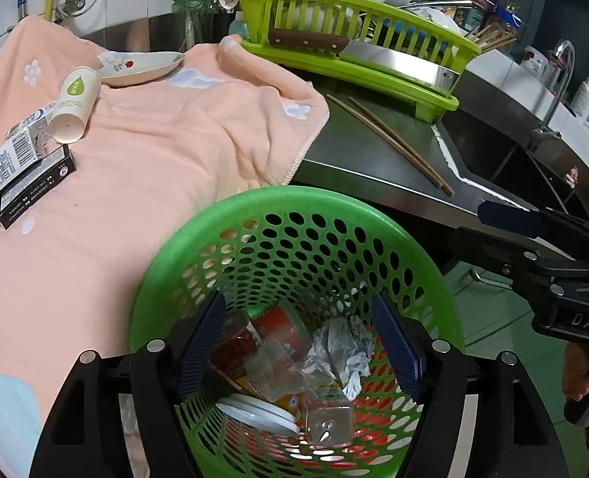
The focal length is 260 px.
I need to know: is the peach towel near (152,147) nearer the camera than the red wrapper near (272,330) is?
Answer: Yes
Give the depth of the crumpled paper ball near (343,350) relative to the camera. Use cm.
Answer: I'd say 29.1 cm.
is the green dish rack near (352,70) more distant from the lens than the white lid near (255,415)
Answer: Yes
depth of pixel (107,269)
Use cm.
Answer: That's 13.8 cm.
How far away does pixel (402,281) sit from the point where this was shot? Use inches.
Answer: Roughly 10.0 in.
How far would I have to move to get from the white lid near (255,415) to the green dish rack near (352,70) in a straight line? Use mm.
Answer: Somewhere around 462 mm.
